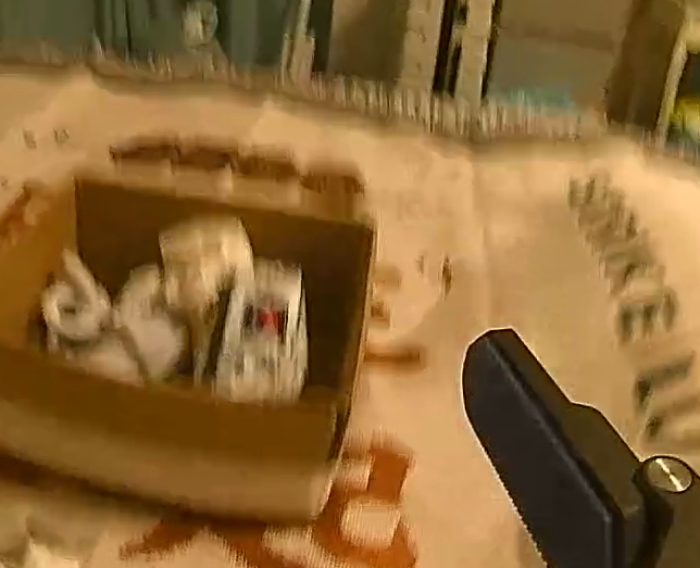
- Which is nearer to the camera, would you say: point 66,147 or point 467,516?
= point 467,516
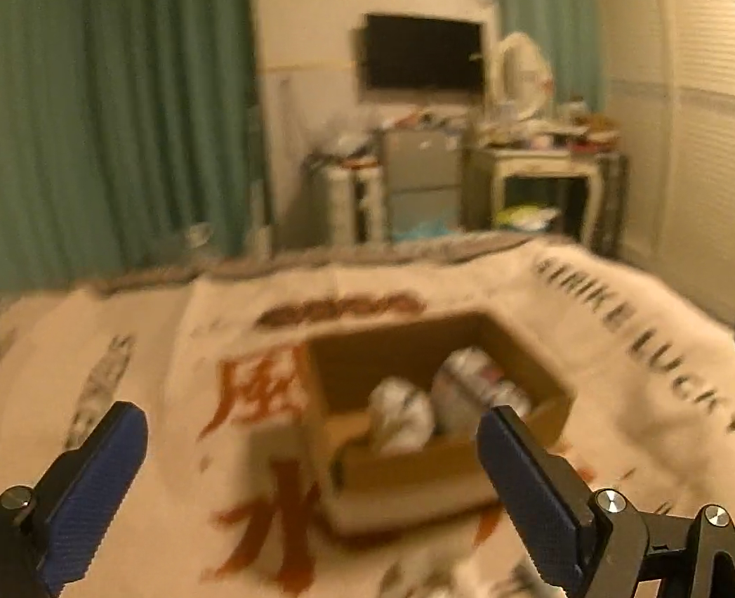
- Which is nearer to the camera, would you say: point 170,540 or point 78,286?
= point 170,540
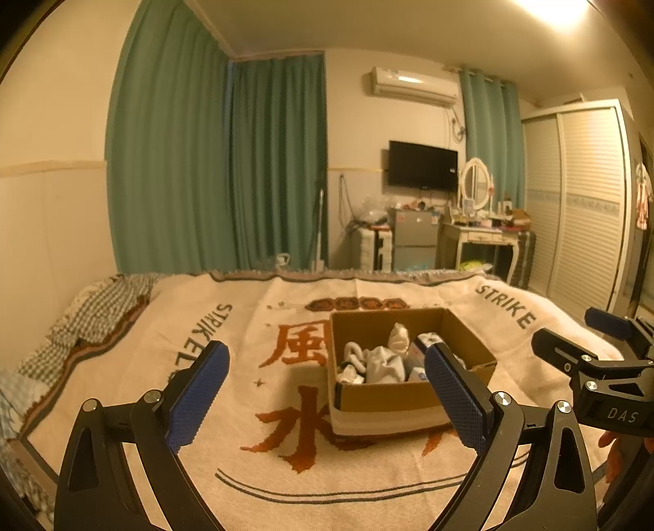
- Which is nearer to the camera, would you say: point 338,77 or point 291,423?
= point 291,423
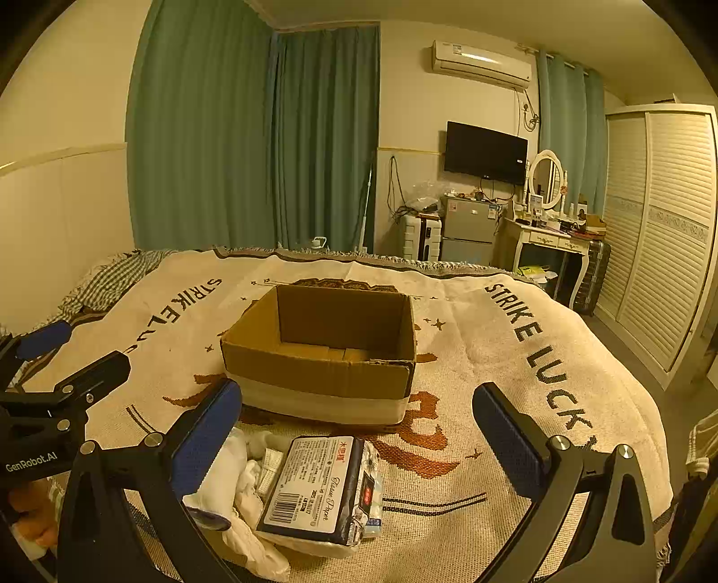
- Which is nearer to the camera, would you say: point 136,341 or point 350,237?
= point 136,341
